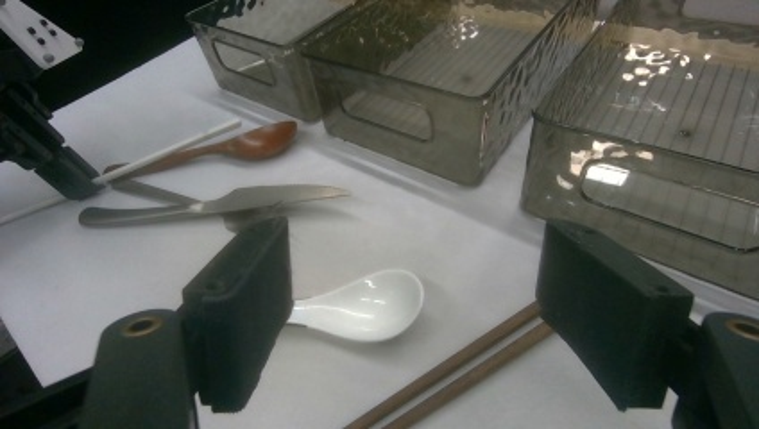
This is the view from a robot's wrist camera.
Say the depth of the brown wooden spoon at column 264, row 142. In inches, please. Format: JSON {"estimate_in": 12.9}
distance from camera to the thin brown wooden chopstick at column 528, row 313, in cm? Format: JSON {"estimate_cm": 21.4}
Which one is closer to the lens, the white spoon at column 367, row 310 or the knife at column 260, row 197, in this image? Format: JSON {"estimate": "white spoon"}
